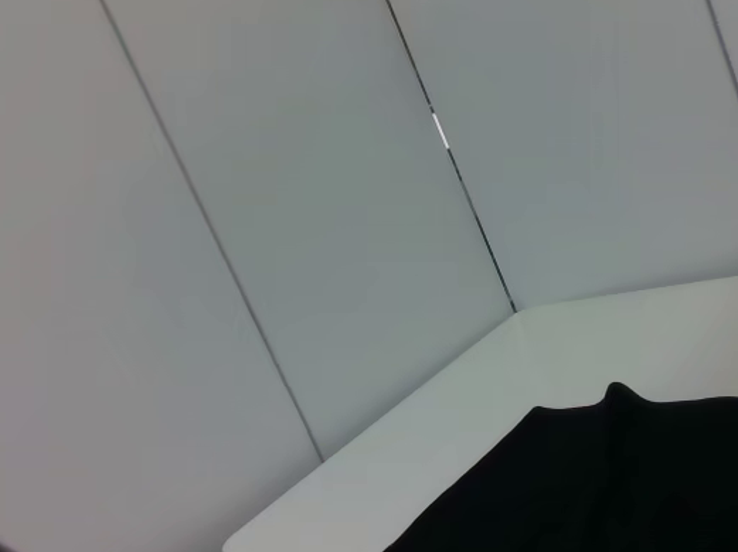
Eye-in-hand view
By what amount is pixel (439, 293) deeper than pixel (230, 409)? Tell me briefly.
About 19.7cm further away.
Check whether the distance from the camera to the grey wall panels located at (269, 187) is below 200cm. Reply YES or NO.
YES
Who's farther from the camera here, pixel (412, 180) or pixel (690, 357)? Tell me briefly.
Pixel (412, 180) is the more distant one.
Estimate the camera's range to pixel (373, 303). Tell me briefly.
It's about 113.1cm away.
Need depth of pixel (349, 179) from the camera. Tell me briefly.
I'd estimate 111.8cm.
